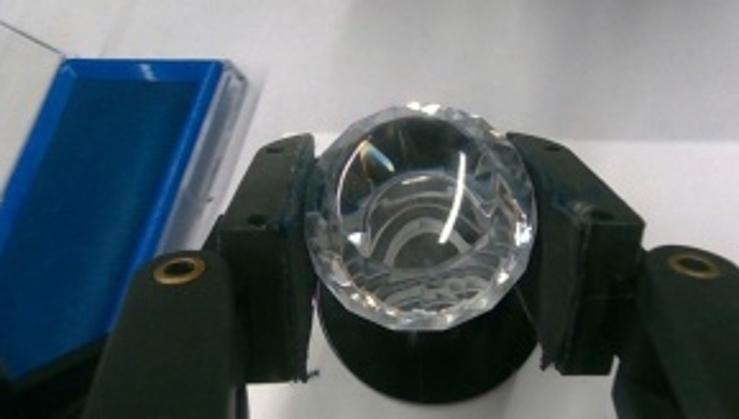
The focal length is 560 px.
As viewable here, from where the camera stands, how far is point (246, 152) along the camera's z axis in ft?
0.67

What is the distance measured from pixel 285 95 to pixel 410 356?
132 millimetres

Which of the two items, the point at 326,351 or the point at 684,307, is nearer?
the point at 684,307

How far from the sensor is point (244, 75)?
218 mm

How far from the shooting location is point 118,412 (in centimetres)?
5.2

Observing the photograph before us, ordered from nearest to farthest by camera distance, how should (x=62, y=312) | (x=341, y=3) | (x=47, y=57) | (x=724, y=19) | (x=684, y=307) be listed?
(x=684, y=307) → (x=724, y=19) → (x=62, y=312) → (x=341, y=3) → (x=47, y=57)

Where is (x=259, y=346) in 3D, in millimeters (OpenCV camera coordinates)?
(-16, 20, 81)

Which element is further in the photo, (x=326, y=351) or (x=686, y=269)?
(x=326, y=351)

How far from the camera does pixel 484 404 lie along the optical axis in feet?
0.47

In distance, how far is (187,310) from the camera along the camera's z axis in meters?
0.07

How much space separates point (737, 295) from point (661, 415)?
0.02 m

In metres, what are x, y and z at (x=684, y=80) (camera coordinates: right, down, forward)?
(0.089, -0.037, 0.155)

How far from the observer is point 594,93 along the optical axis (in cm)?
16.3

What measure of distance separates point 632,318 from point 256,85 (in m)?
0.17

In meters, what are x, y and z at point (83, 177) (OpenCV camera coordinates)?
(-0.107, -0.012, 0.210)

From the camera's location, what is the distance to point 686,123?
15.1cm

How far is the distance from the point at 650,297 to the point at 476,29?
0.14 metres

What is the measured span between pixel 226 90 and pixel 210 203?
42 mm

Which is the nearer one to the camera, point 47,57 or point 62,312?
point 62,312

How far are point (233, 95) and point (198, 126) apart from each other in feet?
0.06

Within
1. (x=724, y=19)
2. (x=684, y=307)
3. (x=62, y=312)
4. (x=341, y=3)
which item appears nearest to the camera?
(x=684, y=307)

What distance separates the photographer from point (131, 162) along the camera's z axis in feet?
0.67

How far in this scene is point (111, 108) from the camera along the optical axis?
218 mm
